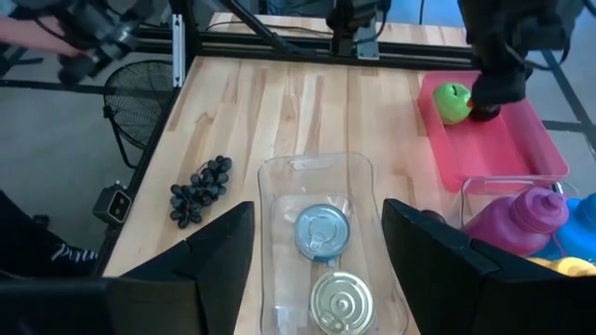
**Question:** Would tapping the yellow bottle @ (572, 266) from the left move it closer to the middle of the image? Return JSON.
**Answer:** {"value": "no"}

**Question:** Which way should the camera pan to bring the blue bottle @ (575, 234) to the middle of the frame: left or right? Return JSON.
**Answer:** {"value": "right"}

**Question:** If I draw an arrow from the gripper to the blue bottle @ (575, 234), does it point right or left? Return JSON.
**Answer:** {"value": "right"}

